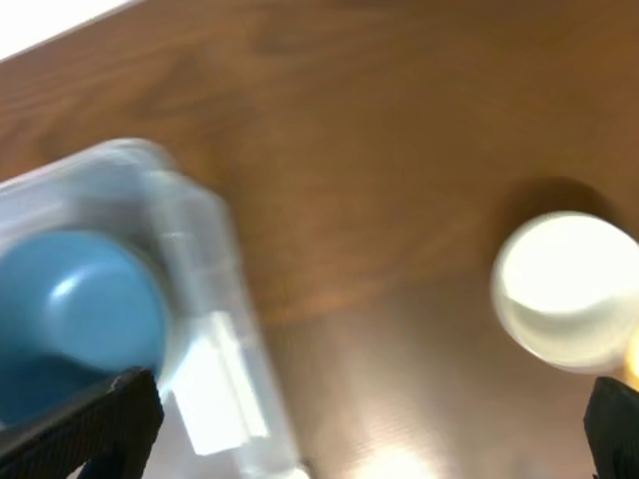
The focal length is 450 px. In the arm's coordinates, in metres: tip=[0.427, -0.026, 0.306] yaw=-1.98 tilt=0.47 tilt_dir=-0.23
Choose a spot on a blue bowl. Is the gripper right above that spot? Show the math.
Blue bowl: pixel (65, 317)
Spot straight below the gripper: (399, 295)
Gap right in the picture ≈ -0.300 m
Gap up in the picture ≈ -0.023 m
Picture right, in the arm's axes = (cos(yaw), sin(yaw)) = (cos(-1.98), sin(-1.98)) = (-0.398, -0.917)
Picture up, in the arm's axes = (-sin(yaw), cos(yaw)) = (0.917, -0.398)
Move = gap right · picture right + gap up · picture up = -0.300 · (-0.398, -0.917) + (-0.023) · (0.917, -0.398) = (0.098, 0.284) m
Goal = tip + move = (0.427, -0.026) + (0.098, 0.284) = (0.525, 0.258) m
Length of the move = √(0.098² + 0.284²) = 0.300 m
Lined up (within 0.02 m)? 0.300 ≥ 0.02, so no
